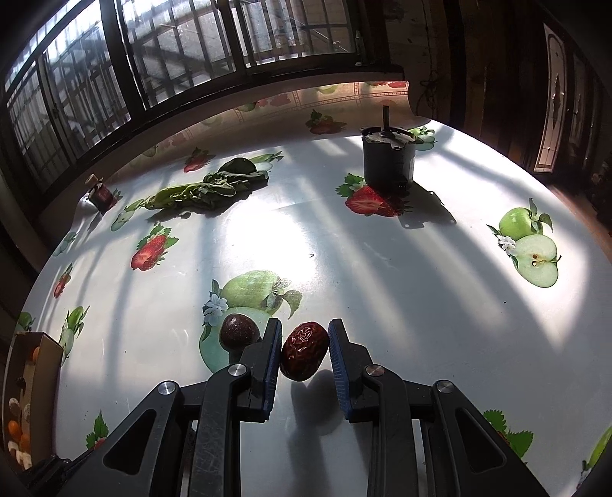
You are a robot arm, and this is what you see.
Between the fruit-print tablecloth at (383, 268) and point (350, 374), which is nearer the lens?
It looks like point (350, 374) is nearer.

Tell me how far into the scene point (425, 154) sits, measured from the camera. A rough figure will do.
Looks like 278 millimeters.

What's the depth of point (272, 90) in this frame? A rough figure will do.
I'd estimate 845 millimeters.

